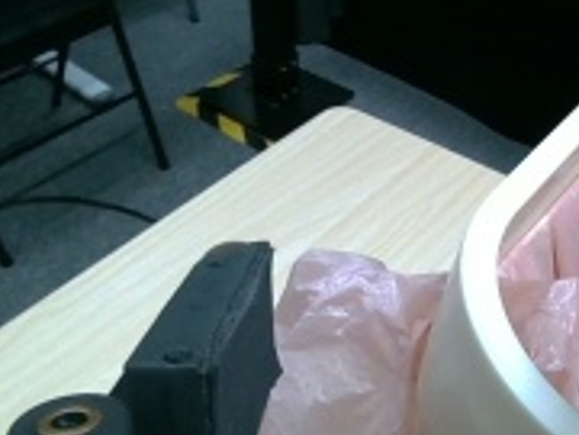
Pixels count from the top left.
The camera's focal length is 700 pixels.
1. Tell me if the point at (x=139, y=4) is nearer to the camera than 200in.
yes
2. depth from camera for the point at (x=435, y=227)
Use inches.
24.0
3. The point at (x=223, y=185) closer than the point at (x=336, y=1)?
yes
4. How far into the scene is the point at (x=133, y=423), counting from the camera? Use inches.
3.0
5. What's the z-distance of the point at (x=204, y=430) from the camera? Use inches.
3.1
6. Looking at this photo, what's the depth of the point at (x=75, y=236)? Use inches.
61.7
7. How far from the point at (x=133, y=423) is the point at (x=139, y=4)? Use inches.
97.2
